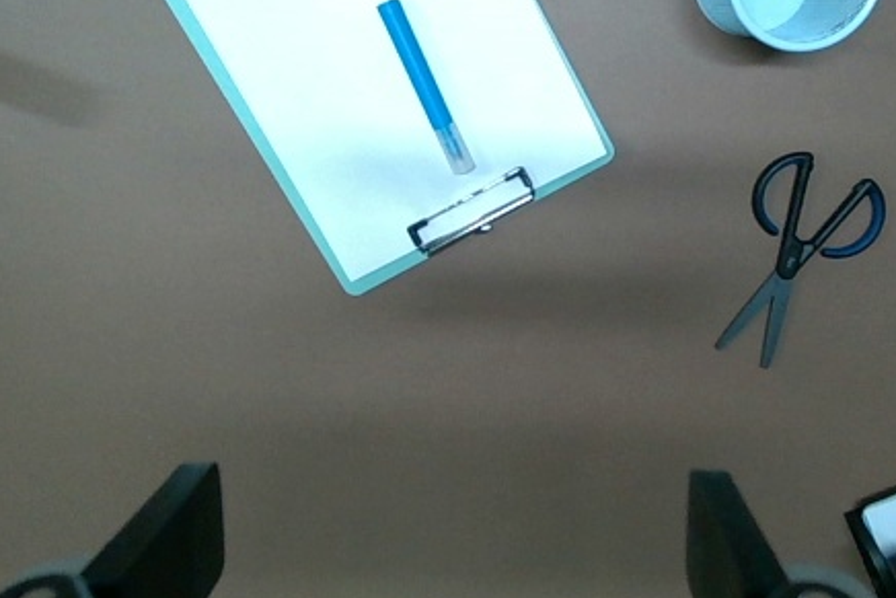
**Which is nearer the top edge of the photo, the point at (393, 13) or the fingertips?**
the point at (393, 13)

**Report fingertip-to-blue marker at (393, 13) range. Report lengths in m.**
roughly 0.415 metres

